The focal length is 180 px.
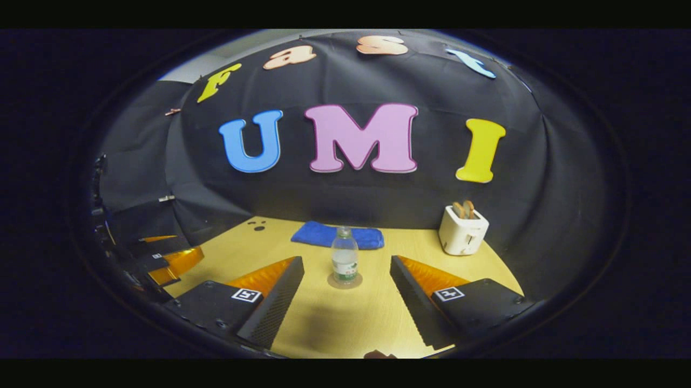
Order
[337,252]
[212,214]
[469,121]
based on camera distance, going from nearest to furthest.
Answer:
1. [337,252]
2. [469,121]
3. [212,214]

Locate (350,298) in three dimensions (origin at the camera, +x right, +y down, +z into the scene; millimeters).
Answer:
(9, 267, 342)

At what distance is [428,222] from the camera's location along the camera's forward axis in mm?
665

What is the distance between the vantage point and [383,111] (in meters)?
0.509

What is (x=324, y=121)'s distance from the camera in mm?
550

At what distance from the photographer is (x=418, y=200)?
63.3 cm

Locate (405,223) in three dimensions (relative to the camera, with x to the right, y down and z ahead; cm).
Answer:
(24.6, 11.9, 68.8)

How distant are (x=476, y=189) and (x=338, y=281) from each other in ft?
2.100

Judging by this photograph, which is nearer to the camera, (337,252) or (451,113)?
(337,252)

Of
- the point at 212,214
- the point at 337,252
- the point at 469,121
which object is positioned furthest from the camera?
the point at 212,214

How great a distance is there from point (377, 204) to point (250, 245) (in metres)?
0.537

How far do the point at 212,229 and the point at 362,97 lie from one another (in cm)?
100.0

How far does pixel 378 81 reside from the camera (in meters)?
0.461

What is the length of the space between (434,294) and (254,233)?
2.484ft

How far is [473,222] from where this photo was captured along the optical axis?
43.9 cm

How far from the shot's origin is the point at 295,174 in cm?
65.7

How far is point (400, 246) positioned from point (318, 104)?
64.7cm

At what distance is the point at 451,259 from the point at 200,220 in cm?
116.3

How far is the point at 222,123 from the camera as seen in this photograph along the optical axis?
0.530m

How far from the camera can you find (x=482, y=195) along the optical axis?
0.558m

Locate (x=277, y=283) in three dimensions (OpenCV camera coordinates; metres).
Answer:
(-0.045, 0.062, 0.092)

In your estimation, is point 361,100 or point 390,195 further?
point 390,195

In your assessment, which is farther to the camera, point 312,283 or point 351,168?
point 351,168
